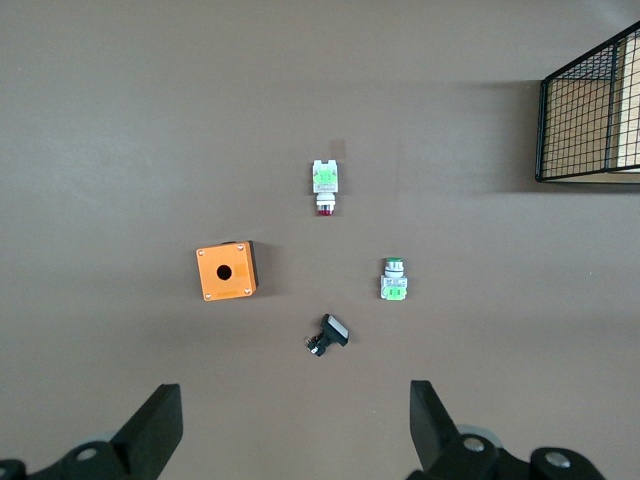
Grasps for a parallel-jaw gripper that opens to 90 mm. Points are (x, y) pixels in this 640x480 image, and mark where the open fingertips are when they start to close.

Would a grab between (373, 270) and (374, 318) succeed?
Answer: No

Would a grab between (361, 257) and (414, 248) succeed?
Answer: No

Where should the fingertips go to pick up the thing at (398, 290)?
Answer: [[374, 277], [410, 278]]

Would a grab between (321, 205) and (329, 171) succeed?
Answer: No

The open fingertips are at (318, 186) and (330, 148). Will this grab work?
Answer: No

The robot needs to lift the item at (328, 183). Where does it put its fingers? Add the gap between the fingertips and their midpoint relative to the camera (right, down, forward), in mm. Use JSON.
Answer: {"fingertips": [[308, 189], [343, 187]], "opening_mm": 54, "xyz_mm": [4, -87, 603]}

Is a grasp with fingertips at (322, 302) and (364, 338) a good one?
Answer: No

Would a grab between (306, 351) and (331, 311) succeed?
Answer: Yes

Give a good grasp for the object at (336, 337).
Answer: [[310, 313], [349, 351]]

